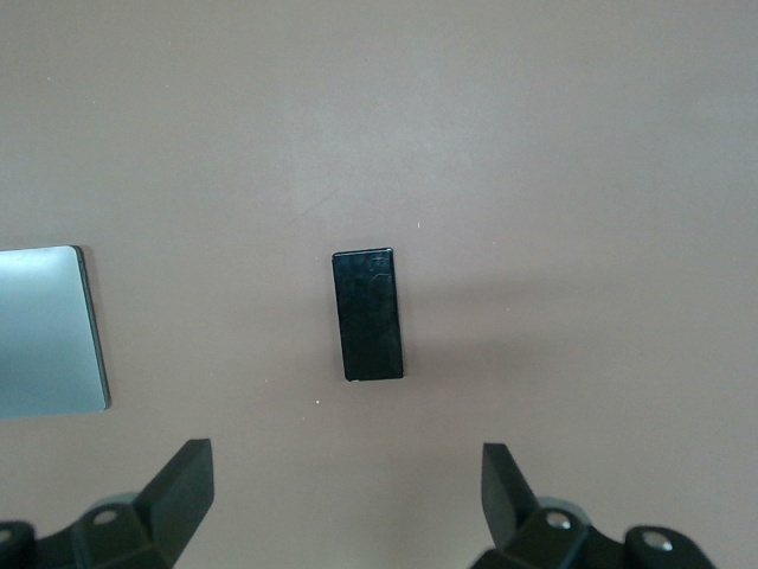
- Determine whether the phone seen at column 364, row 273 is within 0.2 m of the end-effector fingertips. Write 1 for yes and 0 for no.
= 0
